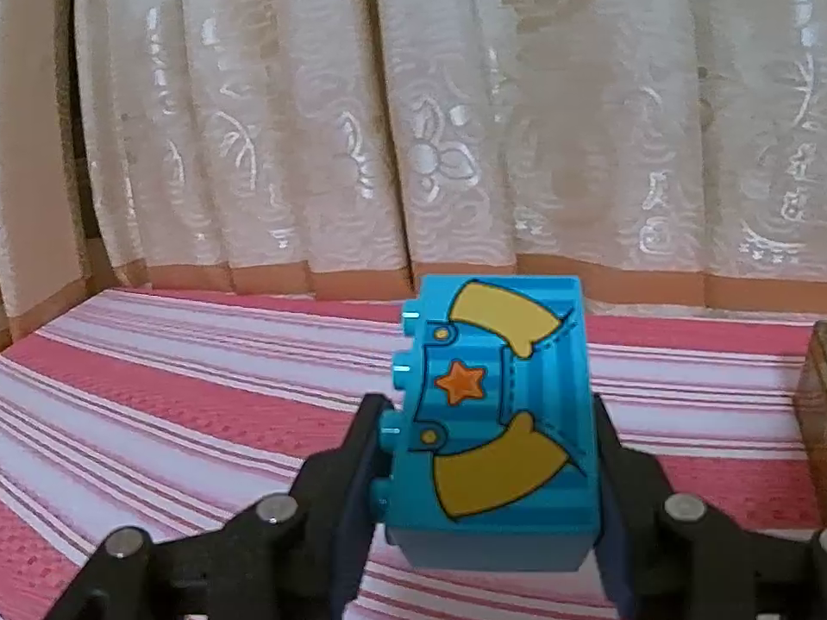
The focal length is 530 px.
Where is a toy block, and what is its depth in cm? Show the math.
Position in the image: (496, 428)
Endpoints: (380, 423), (594, 423)
Size in the image = 594 - 380 = 214 px
True size ≈ 4.2 cm
Distance from the camera = focal length · true size / size in the image = 530 · 4.2 / 214 = 10.4 cm
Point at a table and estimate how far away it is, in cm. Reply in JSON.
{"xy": [108, 419], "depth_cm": 28.2}
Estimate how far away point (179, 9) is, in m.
0.383
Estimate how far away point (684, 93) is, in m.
0.345
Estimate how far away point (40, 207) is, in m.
0.414
